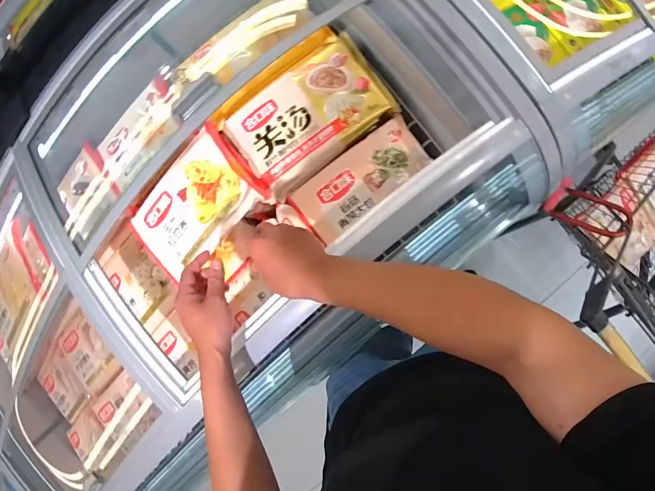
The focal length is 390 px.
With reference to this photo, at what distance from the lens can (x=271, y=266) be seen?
0.448m

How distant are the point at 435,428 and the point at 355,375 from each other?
30.4cm

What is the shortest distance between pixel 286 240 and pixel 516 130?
14.20 inches

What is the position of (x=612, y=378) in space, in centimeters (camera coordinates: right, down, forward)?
(19.5, 9.1, 20.0)

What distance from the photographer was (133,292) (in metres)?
0.839

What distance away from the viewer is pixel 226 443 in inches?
15.80

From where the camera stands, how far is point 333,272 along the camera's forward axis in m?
0.402

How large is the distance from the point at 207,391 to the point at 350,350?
33.2cm

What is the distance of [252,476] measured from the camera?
0.382 meters

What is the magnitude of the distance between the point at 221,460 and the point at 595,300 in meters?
0.535

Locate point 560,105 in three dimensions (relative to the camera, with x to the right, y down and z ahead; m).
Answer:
(0.332, -0.229, 0.480)

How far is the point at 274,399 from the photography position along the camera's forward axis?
2.302 ft

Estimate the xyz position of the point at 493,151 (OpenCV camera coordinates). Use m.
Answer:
(0.232, -0.144, 0.511)

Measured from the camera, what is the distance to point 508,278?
140.7cm

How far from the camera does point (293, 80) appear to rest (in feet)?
2.438

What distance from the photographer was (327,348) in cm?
72.2
